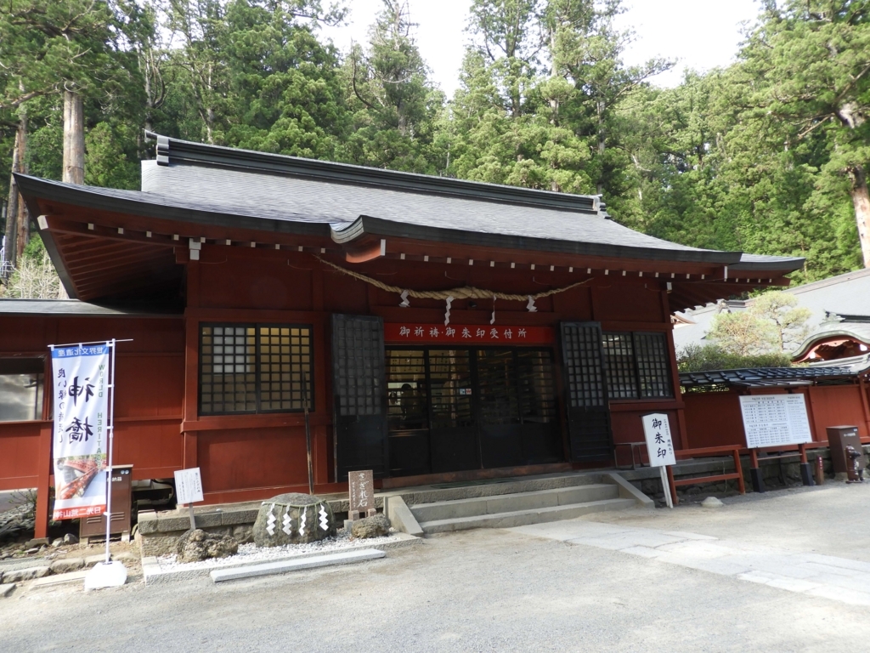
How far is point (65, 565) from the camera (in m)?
6.176
